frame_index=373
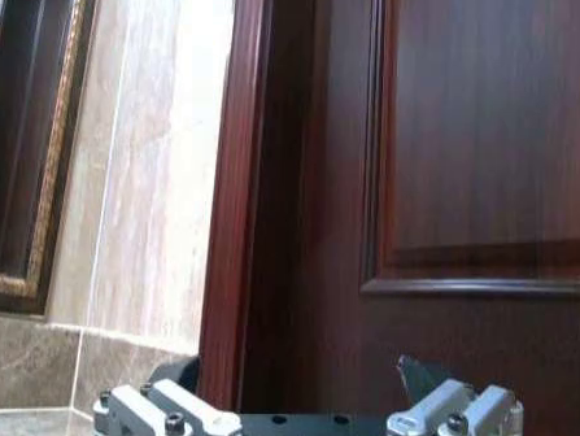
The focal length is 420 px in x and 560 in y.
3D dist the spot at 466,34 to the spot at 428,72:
5.6 centimeters.
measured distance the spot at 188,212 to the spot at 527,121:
48.5 centimeters.
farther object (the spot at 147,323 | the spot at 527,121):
The spot at 147,323.
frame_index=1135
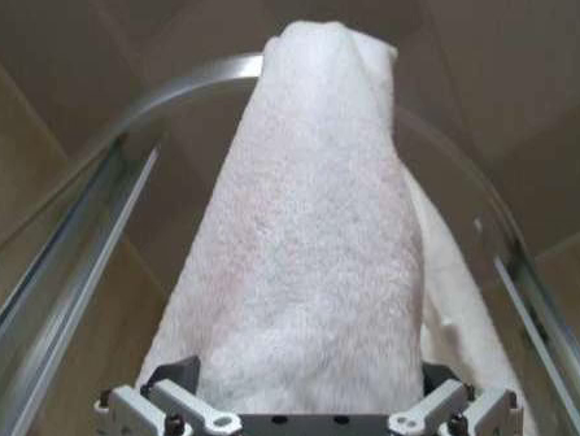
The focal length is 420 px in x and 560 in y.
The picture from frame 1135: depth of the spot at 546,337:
56.5 centimeters.
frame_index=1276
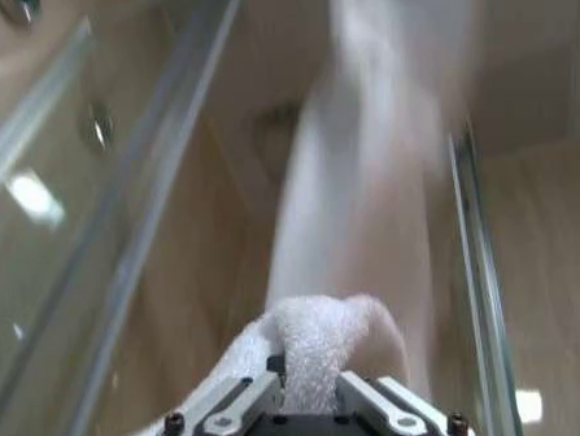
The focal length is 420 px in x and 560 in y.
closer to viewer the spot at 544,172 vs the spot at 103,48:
The spot at 103,48.
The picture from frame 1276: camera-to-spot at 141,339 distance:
111.9 centimeters.
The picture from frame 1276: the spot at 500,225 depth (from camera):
138.0 centimeters.
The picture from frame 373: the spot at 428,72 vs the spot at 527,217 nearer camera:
The spot at 527,217.
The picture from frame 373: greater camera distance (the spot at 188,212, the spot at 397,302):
The spot at 188,212.
